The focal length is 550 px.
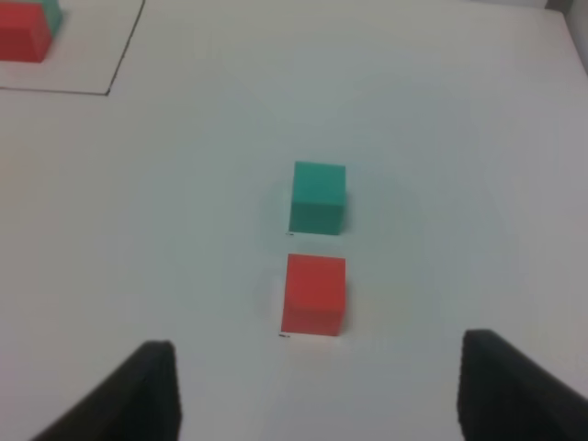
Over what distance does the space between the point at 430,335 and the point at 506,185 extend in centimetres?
17.7

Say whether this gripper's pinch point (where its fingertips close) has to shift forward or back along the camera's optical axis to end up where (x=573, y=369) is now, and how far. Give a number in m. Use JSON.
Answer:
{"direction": "back", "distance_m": 0.023}

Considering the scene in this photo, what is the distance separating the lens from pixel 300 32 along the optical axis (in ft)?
2.033

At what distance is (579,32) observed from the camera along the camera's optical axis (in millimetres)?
649

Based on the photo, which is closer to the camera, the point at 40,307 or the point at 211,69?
the point at 40,307

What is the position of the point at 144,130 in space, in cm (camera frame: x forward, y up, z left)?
(50.2, 8.4, 13.3)

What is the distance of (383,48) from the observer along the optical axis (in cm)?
61.3

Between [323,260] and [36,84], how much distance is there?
34.1 cm

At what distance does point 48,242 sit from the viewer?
41.9 centimetres

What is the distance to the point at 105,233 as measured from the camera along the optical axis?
42.8 centimetres

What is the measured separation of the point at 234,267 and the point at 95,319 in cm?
10.4

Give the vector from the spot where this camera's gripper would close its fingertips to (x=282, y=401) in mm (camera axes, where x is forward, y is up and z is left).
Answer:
(238, -84, 11)

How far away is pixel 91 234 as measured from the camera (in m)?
0.427

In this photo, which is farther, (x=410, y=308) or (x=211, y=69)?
(x=211, y=69)

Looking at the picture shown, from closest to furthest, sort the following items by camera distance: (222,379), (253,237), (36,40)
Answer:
(222,379) < (253,237) < (36,40)

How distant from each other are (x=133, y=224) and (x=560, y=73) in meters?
0.479

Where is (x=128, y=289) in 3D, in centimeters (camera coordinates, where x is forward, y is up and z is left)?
(39.9, -4.7, 11.8)

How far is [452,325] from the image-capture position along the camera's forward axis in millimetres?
403

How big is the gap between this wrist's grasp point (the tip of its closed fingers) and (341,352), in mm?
271

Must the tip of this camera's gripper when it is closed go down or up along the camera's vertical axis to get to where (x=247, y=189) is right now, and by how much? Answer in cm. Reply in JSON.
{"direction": "up", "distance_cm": 6.0}

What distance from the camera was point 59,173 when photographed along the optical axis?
463mm

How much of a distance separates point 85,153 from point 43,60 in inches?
5.57

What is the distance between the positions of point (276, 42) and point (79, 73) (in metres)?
0.205

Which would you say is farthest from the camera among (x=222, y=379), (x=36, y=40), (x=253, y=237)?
(x=36, y=40)

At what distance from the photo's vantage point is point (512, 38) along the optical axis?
64.4cm

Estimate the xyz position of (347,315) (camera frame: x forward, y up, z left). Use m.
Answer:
(0.401, -0.066, -0.041)
